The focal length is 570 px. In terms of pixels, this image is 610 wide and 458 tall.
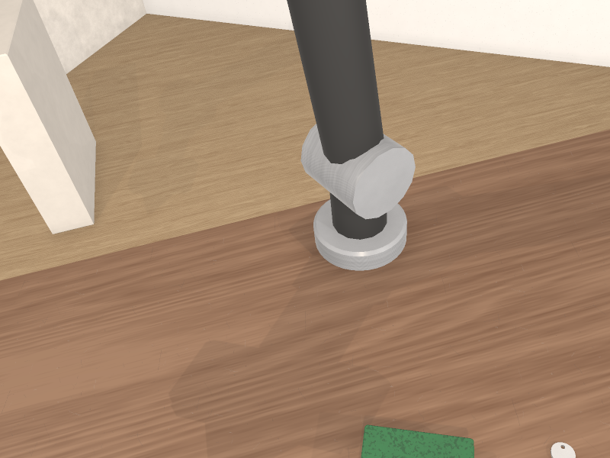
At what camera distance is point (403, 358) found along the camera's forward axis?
25.20 inches

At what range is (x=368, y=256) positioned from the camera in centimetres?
71.4

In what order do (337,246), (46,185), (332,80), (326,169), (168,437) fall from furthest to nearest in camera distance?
1. (46,185)
2. (337,246)
3. (326,169)
4. (168,437)
5. (332,80)

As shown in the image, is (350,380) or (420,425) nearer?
(420,425)

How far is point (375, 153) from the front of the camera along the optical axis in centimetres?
62.3

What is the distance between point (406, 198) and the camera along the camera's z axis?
2.706 ft

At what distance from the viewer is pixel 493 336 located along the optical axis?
64.8 cm

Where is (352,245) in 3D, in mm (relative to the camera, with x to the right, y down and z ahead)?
(60, 21, 722)

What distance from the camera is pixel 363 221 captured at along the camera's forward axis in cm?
70.6

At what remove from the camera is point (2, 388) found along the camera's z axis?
66.7cm

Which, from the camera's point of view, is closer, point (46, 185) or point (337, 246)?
point (337, 246)

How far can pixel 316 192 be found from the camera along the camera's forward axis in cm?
211.5

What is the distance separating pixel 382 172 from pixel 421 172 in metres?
1.543

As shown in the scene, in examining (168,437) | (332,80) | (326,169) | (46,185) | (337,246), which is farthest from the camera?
(46,185)

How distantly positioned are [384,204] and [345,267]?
0.107 meters

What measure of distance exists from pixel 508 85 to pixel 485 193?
6.136 feet

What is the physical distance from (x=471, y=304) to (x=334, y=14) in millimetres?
375

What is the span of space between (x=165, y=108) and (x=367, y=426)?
2.325 m

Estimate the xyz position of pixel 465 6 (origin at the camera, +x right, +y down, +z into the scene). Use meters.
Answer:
(0.729, -1.009, 2.587)

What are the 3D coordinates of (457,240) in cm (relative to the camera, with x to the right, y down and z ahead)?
(20.3, 1.5, 75.7)

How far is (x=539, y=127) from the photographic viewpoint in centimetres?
225.1

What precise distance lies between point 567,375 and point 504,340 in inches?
2.83

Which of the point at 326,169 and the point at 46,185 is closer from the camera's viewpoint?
the point at 326,169
